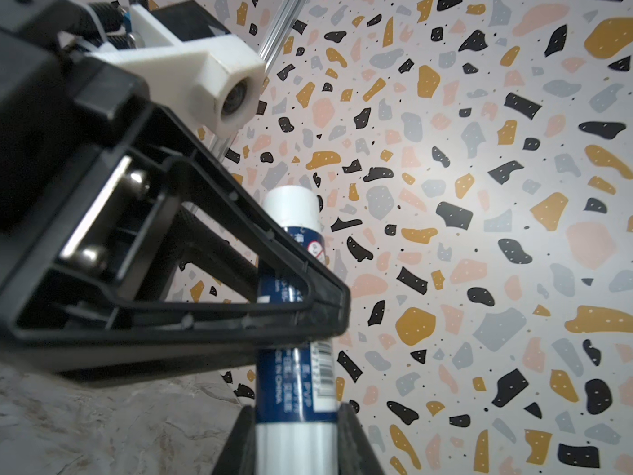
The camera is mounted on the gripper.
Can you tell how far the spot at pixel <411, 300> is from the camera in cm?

53.5 cm.

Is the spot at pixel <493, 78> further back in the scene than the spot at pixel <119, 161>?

Yes.

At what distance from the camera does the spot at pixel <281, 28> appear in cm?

71.6 cm.

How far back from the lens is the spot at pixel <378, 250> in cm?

57.3 cm.

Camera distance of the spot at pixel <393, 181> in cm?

58.5 cm.

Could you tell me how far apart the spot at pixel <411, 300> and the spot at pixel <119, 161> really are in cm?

52.4 cm.

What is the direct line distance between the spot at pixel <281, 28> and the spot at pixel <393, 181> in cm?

44.5 cm.

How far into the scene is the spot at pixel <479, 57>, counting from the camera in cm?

56.6 cm.

